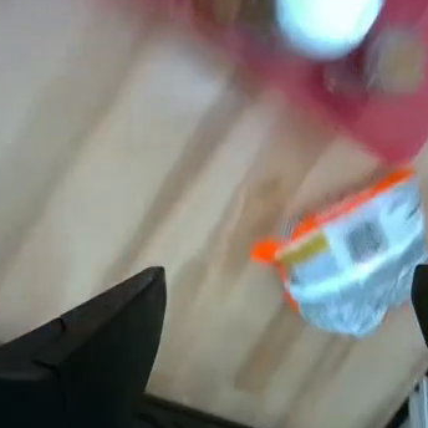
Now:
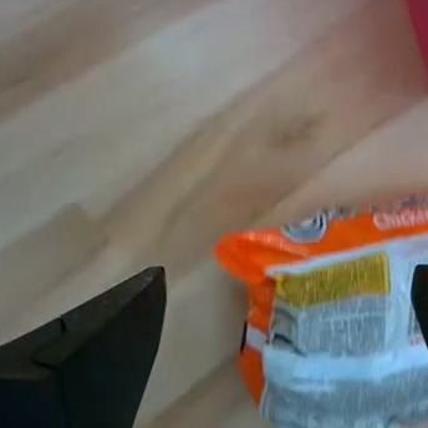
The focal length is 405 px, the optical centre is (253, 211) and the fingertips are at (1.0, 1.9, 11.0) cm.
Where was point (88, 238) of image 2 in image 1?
[198, 269]
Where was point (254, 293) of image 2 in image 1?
[279, 267]
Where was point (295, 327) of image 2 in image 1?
[295, 276]
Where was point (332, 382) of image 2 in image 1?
[323, 294]
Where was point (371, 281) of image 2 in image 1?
[324, 244]
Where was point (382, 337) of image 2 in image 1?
[337, 267]
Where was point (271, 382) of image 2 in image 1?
[299, 302]
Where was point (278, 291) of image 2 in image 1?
[283, 262]
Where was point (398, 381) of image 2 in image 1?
[355, 284]
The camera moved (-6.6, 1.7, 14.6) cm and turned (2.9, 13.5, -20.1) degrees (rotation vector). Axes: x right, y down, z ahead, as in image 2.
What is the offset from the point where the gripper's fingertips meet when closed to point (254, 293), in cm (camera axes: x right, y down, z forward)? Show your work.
In image 1: (279, 267)
Lens distortion: small
Corrected for the turn = (279, 267) rotated by (-2.9, -13.5, 20.1) degrees = (159, 278)
Parallax in x = 159 - 254 = -95 px
Pixels from centre = 159 - 253 = -94 px
Depth = (focal length * move right - pixels from centre * move ahead) / parallax = (405 * (-6.6) - (-94) * 14.6) / (-95) = (-2673 - (-1372.4)) / (-95) = -1300.6 / (-95) = 13.7 cm
Right of the camera = (x - centre x) * depth / focal length = (254 - 253) * 13.7 / 405 = 0.0 cm
Down from the camera = (y - centre y) * depth / focal length = (293 - 211) * 13.7 / 405 = 2.8 cm
Offset = (right, down, depth) - fingertips = (0.0, 2.8, 13.7) - (1.0, 1.9, 11.0) = (-1.0, 0.9, 2.7) cm
Between the fingers? no
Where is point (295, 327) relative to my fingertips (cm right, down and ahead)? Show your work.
In image 1: (295, 276)
Lens distortion: small
Corrected for the turn = (295, 276) rotated by (-2.9, -13.5, 20.1) degrees = (172, 292)
Parallax in x = 172 - 295 = -123 px
Pixels from centre = 172 - 253 = -81 px
Depth = (focal length * move right - pixels from centre * move ahead) / parallax = (405 * (-6.6) - (-81) * 14.6) / (-123) = (-2673 - (-1182.6)) / (-123) = -1490.4 / (-123) = 12.1 cm
Right of the camera = (x - centre x) * depth / focal length = (295 - 253) * 12.1 / 405 = 1.3 cm
Down from the camera = (y - centre y) * depth / focal length = (327 - 211) * 12.1 / 405 = 3.5 cm
Offset = (right, down, depth) - fingertips = (1.3, 3.5, 12.1) - (1.0, 1.9, 11.0) = (0.3, 1.6, 1.1) cm
Between the fingers? no
